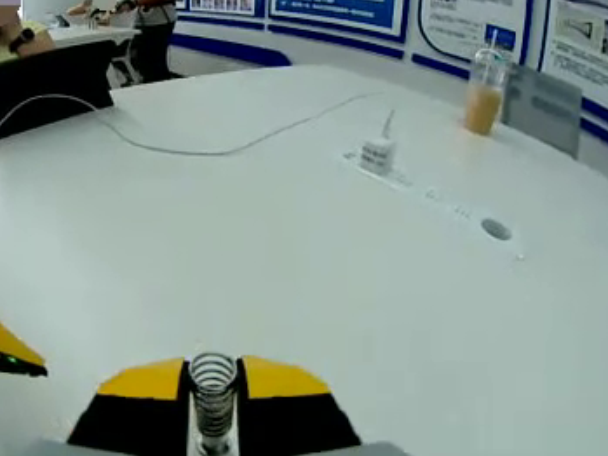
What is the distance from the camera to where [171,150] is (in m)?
0.420

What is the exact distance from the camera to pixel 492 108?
655 mm

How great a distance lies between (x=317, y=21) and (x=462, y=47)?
1080 millimetres

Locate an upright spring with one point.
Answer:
(209,399)

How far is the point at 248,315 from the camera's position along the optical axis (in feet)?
0.769

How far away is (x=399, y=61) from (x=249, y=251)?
216.9 cm

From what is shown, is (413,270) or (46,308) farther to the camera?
(413,270)

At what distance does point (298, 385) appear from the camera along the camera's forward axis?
9.4 cm

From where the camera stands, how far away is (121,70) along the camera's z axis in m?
1.929

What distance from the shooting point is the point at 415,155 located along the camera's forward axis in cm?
52.3

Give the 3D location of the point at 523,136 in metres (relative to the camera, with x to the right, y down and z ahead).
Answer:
(0.558, -0.198, 0.773)

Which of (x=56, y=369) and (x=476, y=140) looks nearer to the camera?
(x=56, y=369)

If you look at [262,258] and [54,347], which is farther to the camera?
[262,258]

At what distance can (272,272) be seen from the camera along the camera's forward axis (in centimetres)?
27.3

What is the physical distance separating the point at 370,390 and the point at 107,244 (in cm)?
22.2

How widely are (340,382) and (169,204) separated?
0.222 meters

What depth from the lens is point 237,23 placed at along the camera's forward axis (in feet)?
9.225

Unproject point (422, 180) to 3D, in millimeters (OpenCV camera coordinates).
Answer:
(154, -57, 452)

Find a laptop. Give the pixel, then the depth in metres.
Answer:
(49, 110), 0.445 metres
